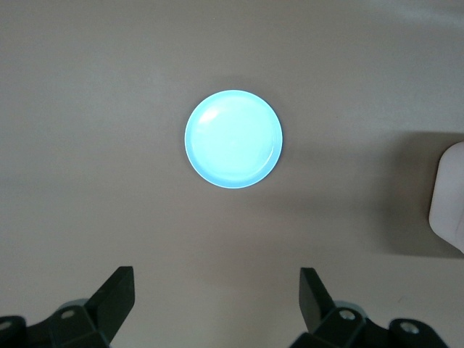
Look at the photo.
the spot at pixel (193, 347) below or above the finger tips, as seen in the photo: below
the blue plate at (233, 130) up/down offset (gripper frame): up by 5in
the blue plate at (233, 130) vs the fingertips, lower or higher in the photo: higher
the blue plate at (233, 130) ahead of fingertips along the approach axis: 15in
